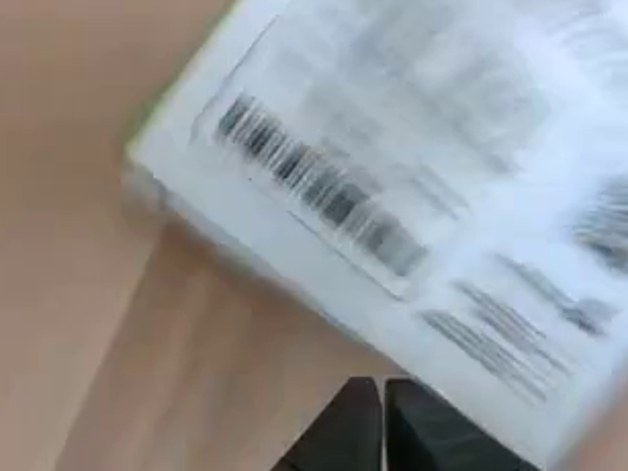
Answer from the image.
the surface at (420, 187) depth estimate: 11 cm
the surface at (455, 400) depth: 13 cm
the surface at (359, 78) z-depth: 11 cm
